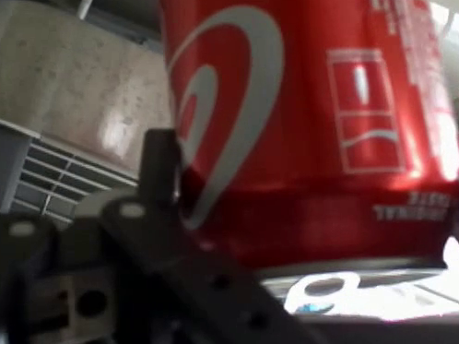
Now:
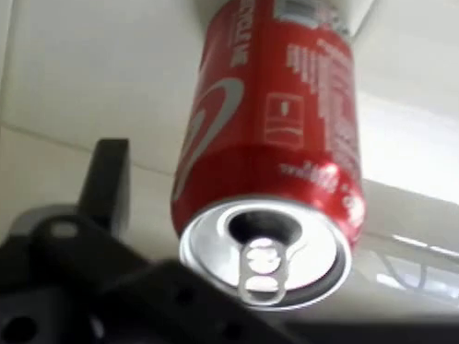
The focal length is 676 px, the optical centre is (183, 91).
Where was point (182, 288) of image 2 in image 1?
on the gripper
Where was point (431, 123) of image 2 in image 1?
out of view
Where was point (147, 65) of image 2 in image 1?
out of view
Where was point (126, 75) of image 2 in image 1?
out of view
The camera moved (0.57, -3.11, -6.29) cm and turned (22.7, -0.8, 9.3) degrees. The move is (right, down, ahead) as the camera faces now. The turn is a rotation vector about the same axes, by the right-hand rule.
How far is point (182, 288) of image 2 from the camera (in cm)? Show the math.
Match in image 1: it moves with the camera, so can't triangulate
Depth ≈ 9.3 cm
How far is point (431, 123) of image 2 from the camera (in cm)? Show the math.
Match in image 1: out of view, so can't triangulate
Depth ≈ 32.4 cm
